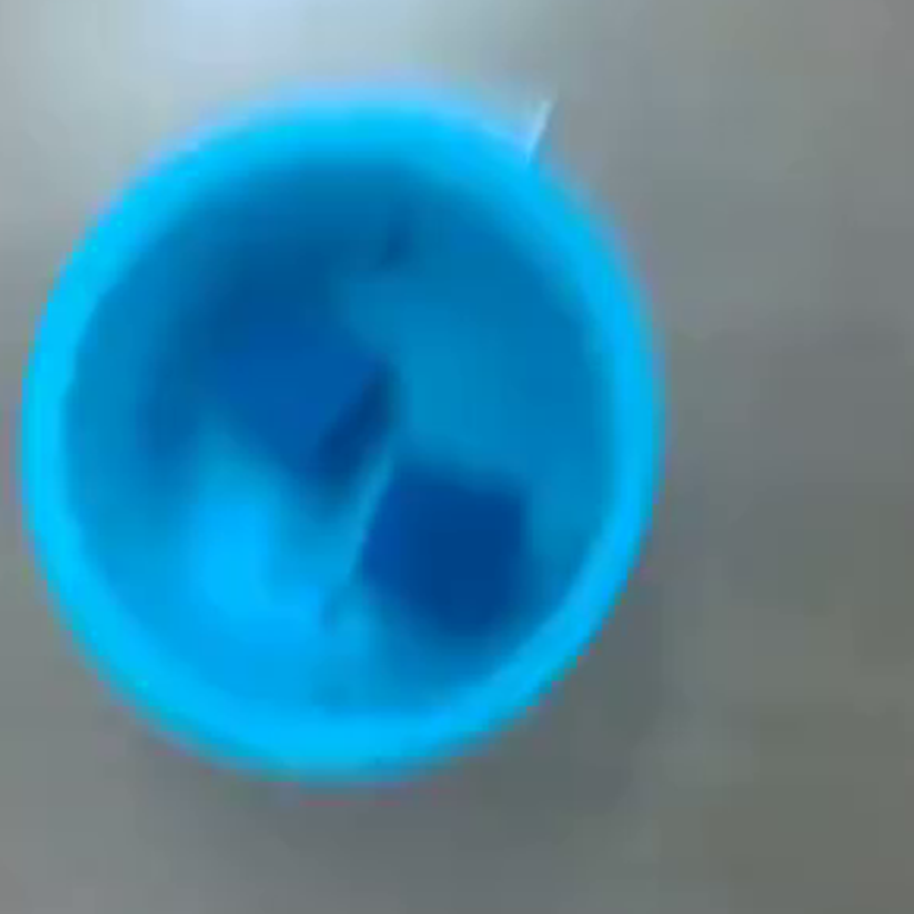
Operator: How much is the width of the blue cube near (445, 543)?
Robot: Roughly 1 inch
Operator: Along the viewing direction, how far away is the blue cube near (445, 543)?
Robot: Roughly 14 inches
